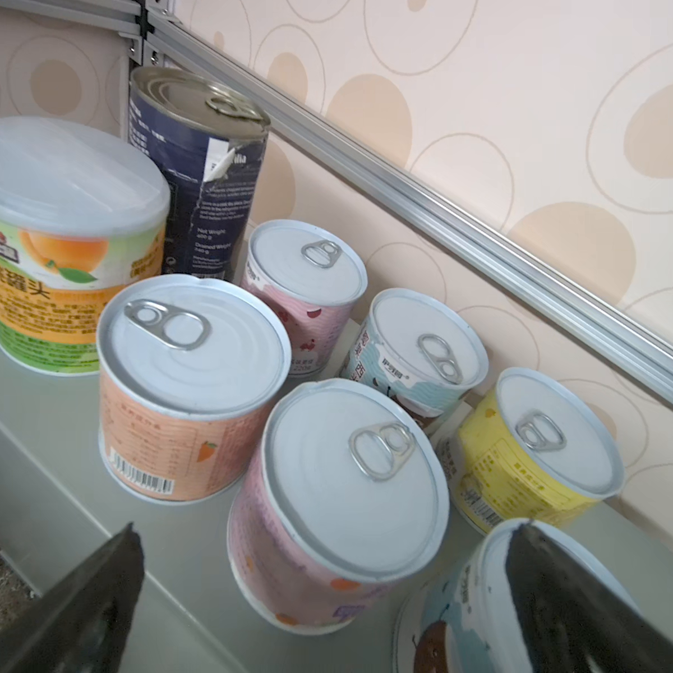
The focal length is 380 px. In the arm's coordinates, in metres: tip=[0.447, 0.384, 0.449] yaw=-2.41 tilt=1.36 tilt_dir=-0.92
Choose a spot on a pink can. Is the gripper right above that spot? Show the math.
Pink can: pixel (306, 274)
Going straight down, the gripper lands at: (250, 640)
Error right in the image ≈ -0.004 m
Error up in the image ≈ 0.147 m
Image right, in the arm's axes = (cos(yaw), sin(yaw)) = (cos(-2.41), sin(-2.41)) = (-0.744, -0.668)
Image up, in the arm's axes = (-sin(yaw), cos(yaw)) = (0.668, -0.744)
Move = error right × image right + error up × image up = -0.004 × (-0.744, -0.668) + 0.147 × (0.668, -0.744) = (0.101, -0.107) m
New position = tip + move = (0.447, 0.384) + (0.101, -0.107) = (0.548, 0.277) m
Distance to move = √(0.101² + (-0.107)²) = 0.147 m
Lined up (within 0.02 m)? 0.147 ≥ 0.02, so no
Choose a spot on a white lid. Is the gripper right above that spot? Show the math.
White lid: pixel (55, 176)
Going straight down, the gripper lands at: (250, 640)
Error right in the image ≈ -0.114 m
Error up in the image ≈ 0.109 m
Image right, in the arm's axes = (cos(yaw), sin(yaw)) = (cos(-2.41), sin(-2.41)) = (-0.744, -0.668)
Image up, in the arm's axes = (-sin(yaw), cos(yaw)) = (0.668, -0.744)
Move = error right × image right + error up × image up = -0.114 × (-0.744, -0.668) + 0.109 × (0.668, -0.744) = (0.158, -0.005) m
New position = tip + move = (0.447, 0.384) + (0.158, -0.005) = (0.605, 0.379) m
Distance to move = √(0.158² + (-0.005)²) = 0.158 m
Lined up (within 0.02 m)? 0.158 ≥ 0.02, so no
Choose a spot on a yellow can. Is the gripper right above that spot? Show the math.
Yellow can: pixel (530, 459)
Going straight down, the gripper lands at: (250, 640)
Error right in the image ≈ 0.114 m
Error up in the image ≈ 0.061 m
Image right, in the arm's axes = (cos(yaw), sin(yaw)) = (cos(-2.41), sin(-2.41)) = (-0.744, -0.668)
Image up, in the arm's axes = (-sin(yaw), cos(yaw)) = (0.668, -0.744)
Move = error right × image right + error up × image up = 0.114 × (-0.744, -0.668) + 0.061 × (0.668, -0.744) = (-0.044, -0.122) m
New position = tip + move = (0.447, 0.384) + (-0.044, -0.122) = (0.403, 0.262) m
Distance to move = √((-0.044)² + (-0.122)²) = 0.130 m
Lined up (within 0.02 m)? 0.130 ≥ 0.02, so no
